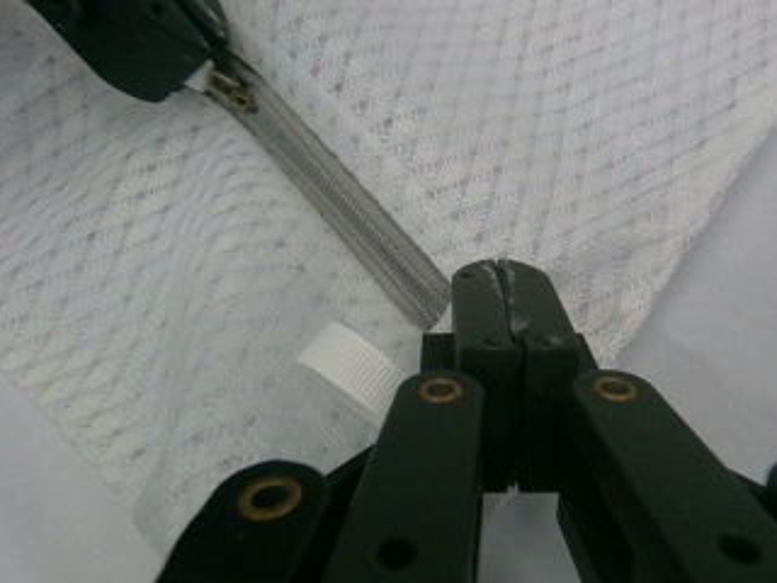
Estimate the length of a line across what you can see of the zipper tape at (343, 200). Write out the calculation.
Actual span ≈ 1.0 cm
Opposite edges: (314, 203), (349, 172)
Span in pixels = √((349 - 314)² + (203 - 172)²) = 47 px
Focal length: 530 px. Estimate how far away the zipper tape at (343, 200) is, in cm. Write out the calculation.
Distance from the camera = focal length · actual span / span in pixels = 530 · 1.0 / 47 = 11.3 cm
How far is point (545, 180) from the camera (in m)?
0.12
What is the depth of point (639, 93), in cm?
13.0
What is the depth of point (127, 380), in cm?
10.1
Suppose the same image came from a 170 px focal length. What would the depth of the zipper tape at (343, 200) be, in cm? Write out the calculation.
Distance from the camera = focal length · actual span / span in pixels = 170 · 1.0 / 47 = 3.6 cm
